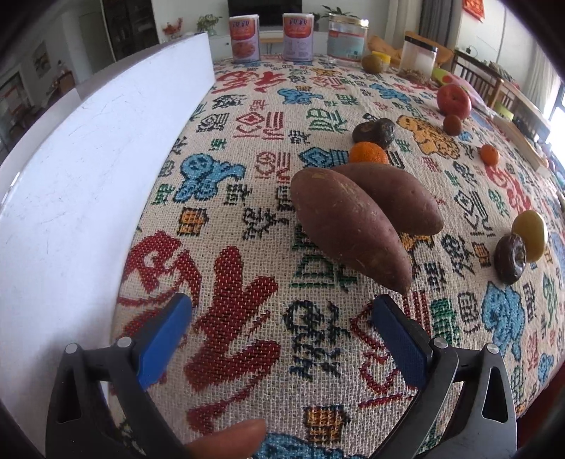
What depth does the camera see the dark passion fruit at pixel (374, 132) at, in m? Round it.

Roughly 0.16 meters.

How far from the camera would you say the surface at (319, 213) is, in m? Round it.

The camera is 0.11 meters from the surface at (319, 213).

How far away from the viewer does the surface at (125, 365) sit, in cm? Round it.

Roughly 5 centimeters from the viewpoint.

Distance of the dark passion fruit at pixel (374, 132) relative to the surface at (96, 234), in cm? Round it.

It's about 22 centimeters.

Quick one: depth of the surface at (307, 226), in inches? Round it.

Its depth is about 4 inches.

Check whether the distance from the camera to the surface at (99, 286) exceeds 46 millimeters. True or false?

True

